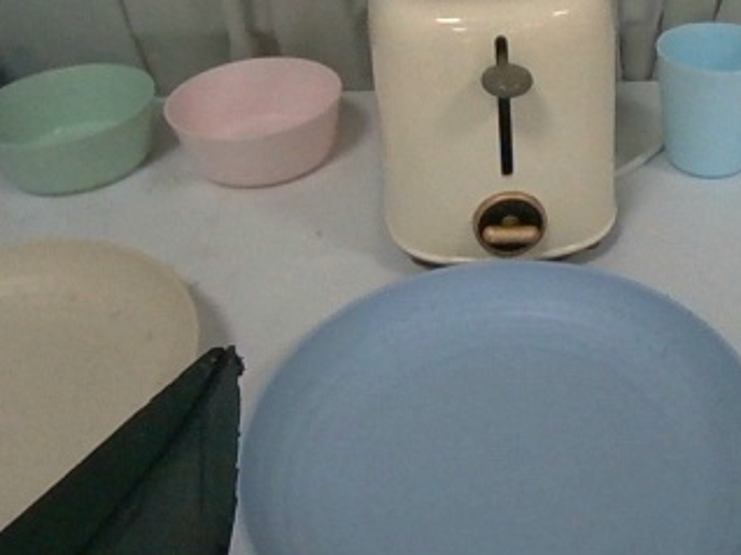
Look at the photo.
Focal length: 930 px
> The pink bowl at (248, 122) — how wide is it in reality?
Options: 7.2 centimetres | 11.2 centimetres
11.2 centimetres
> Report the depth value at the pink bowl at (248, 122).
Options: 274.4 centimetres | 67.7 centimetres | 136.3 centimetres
67.7 centimetres
